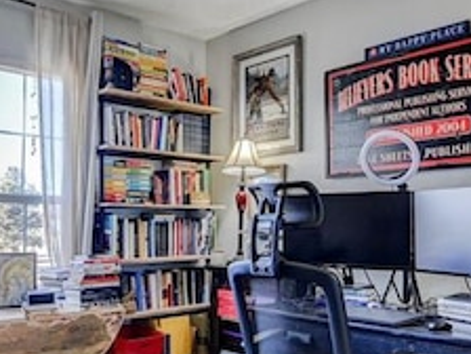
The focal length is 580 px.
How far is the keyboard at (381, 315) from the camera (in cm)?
235.5
